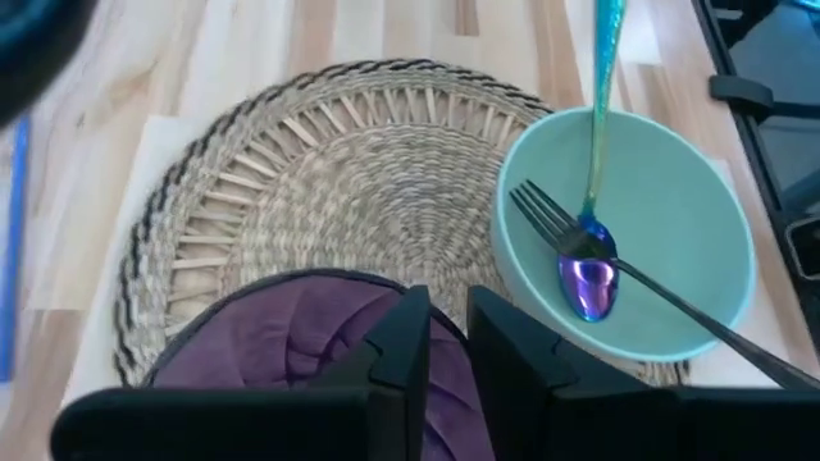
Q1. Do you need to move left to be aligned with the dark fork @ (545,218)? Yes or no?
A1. No

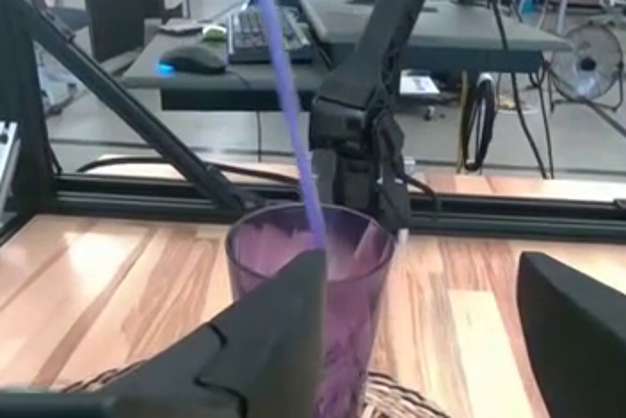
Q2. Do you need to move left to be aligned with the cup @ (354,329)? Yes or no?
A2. Yes

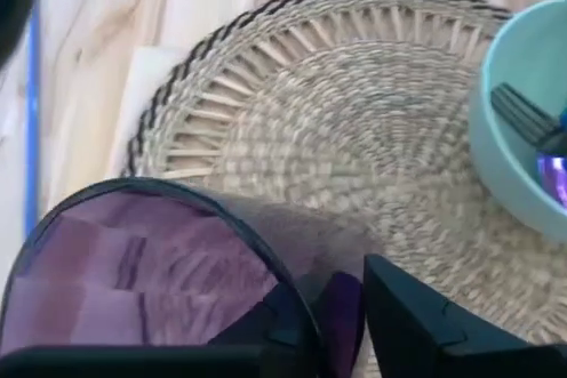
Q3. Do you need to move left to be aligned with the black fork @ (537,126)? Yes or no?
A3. No

